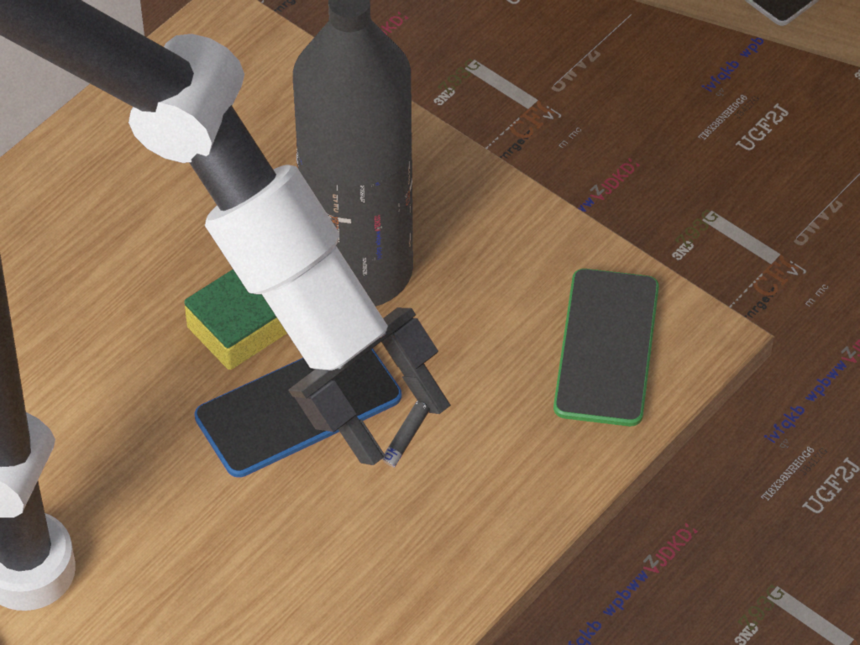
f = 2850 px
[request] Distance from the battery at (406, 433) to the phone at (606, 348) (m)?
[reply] Close to 0.46m.
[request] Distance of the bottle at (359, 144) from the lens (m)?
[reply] Looks like 2.11m.
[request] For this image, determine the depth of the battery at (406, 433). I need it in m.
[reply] 1.81m.
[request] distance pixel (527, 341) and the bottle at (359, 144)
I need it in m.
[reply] Roughly 0.24m in a straight line.
